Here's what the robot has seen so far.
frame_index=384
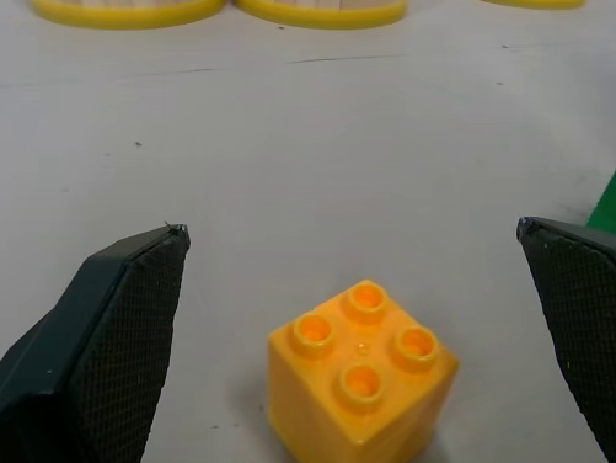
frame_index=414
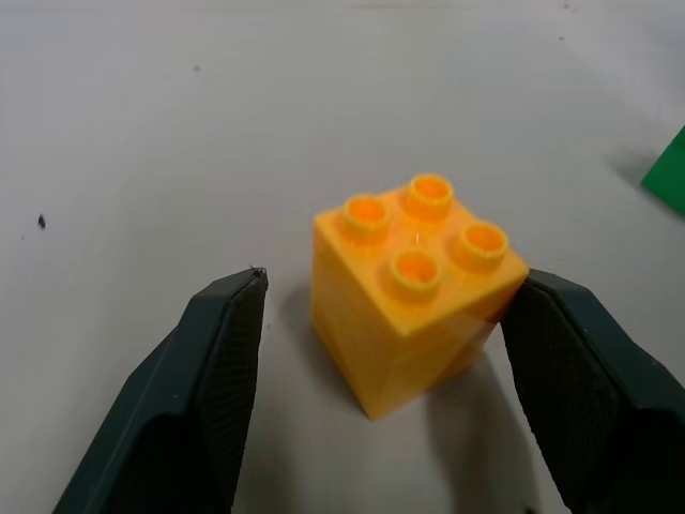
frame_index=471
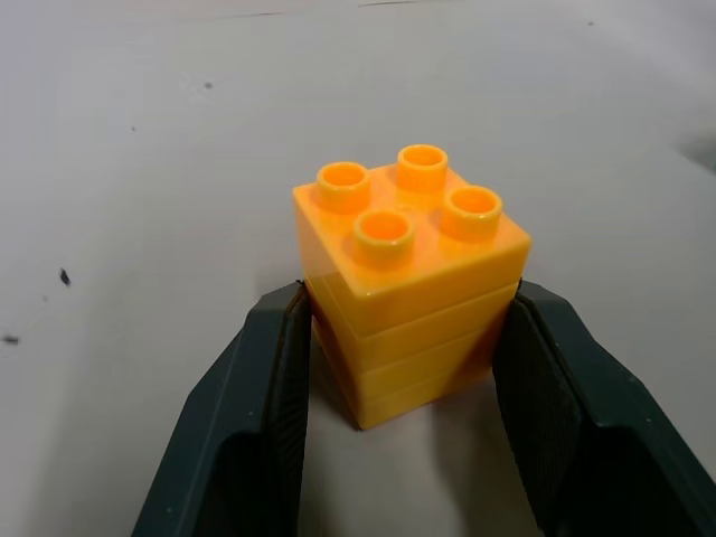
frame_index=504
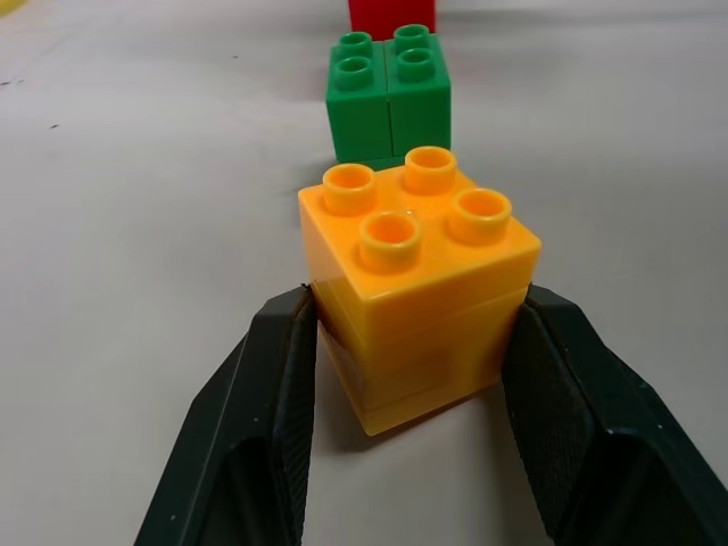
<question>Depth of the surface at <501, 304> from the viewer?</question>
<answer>3.1 in.</answer>
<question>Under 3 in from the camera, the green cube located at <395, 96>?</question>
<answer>Nope.</answer>
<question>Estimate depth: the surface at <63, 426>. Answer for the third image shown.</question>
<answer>3.5 in.</answer>
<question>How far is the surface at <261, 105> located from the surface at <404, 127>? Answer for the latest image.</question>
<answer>3.7 in.</answer>
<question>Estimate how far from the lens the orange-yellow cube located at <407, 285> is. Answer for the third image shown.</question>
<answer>2.7 in.</answer>
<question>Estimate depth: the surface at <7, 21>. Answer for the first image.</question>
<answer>13.3 in.</answer>
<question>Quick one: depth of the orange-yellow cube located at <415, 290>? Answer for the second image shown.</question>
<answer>2.8 in.</answer>
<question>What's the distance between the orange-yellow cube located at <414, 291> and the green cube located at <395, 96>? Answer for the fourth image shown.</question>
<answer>2.8 in.</answer>
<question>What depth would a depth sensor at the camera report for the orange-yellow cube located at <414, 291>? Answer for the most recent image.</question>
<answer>2.7 in.</answer>
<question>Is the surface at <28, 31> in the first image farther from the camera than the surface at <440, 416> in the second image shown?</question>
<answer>Yep.</answer>
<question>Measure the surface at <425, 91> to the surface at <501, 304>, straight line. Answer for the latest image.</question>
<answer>2.6 in.</answer>
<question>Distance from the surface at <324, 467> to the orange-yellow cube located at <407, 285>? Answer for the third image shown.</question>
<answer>1.6 in.</answer>
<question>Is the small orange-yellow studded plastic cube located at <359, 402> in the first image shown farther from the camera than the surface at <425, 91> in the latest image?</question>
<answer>Nope.</answer>
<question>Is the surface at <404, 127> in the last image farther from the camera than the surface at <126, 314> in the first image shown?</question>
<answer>Yep.</answer>
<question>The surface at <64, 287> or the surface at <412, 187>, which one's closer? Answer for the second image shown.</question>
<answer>The surface at <412, 187>.</answer>
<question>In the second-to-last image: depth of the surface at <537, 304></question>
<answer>3.1 in.</answer>
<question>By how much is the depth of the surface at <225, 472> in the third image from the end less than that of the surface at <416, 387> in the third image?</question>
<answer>0.9 in.</answer>
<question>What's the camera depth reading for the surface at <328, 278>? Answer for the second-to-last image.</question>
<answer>3.1 in.</answer>
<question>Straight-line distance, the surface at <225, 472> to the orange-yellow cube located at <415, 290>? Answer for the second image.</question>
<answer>1.7 in.</answer>
